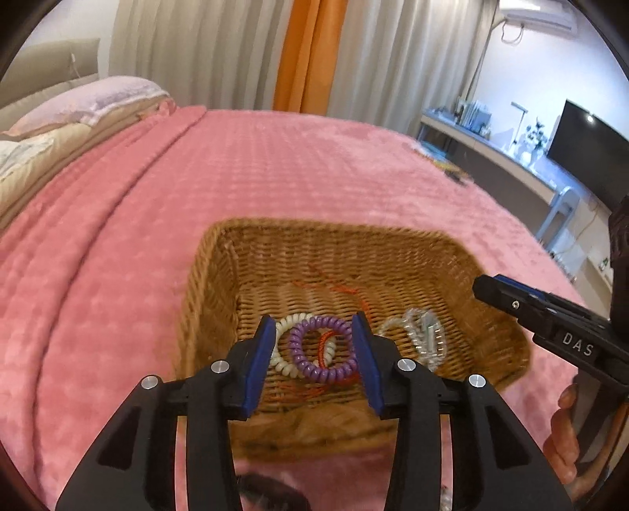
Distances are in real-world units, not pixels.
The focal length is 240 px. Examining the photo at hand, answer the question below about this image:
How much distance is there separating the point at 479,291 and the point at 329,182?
36.0 centimetres

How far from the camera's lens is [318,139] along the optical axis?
0.702 metres

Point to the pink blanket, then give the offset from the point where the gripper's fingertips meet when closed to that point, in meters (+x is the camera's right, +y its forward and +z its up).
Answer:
(117, 256), offset (-0.233, 0.088, 0.040)

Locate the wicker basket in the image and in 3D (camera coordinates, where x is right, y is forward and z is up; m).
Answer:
[220, 267], at (-0.077, 0.189, -0.006)

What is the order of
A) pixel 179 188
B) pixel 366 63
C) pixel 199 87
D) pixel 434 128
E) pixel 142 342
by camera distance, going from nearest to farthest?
pixel 142 342, pixel 179 188, pixel 199 87, pixel 366 63, pixel 434 128

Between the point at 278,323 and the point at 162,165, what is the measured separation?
44.8 centimetres

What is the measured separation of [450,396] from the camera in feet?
0.209

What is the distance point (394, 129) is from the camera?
1769 mm

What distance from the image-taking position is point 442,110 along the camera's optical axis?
60.66 inches

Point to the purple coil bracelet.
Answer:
(320, 372)

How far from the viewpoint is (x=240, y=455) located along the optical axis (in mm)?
82

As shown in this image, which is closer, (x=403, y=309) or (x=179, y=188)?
(x=403, y=309)

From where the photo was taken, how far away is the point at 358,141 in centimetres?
78.9

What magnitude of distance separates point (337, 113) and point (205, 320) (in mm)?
1911

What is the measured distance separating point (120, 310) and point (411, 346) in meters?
0.270

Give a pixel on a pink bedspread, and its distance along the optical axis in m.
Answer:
(196, 204), 0.319 m

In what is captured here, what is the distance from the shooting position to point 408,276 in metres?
0.267

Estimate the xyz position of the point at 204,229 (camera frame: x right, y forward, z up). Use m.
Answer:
(-0.139, 0.282, 0.039)

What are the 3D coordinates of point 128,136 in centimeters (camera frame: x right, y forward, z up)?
(-55.3, 49.2, 37.0)

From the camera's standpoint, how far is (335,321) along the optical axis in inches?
6.98

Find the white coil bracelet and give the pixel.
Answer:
[284, 353]

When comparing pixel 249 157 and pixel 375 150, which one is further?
pixel 375 150
